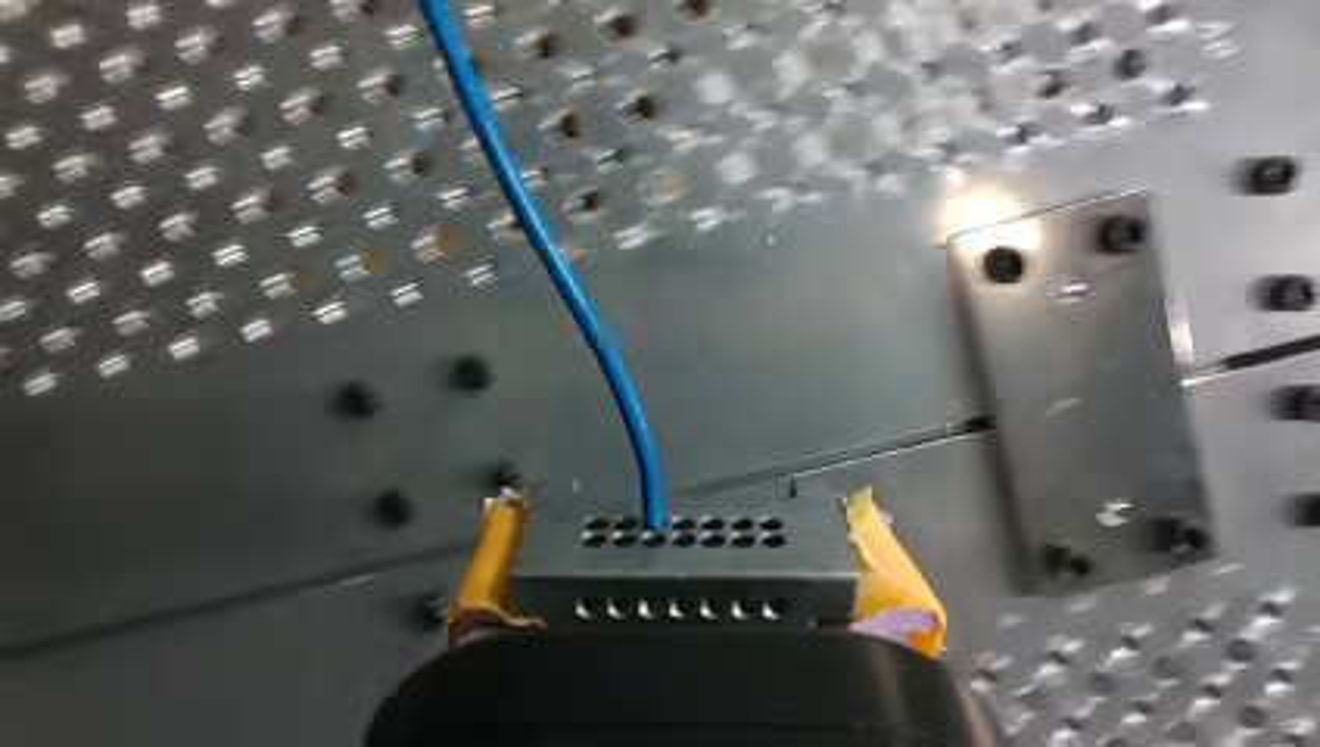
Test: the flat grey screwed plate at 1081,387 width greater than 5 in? No.
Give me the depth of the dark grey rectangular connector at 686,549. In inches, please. 4.5 in.
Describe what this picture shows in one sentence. A grey rectangular block with rows of holes and a blue cable running into it sits between yellow-wrapped gripper fingers, above a metal surface with many holes and a bolted plate on the right.
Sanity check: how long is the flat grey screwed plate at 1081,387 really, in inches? 3.9 in.
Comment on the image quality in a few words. Somewhat blurry, with bright reflections on the metal.
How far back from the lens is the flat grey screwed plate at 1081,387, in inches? 9.5 in.
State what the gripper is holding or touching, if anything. A grey rectangular block with rows of holes.
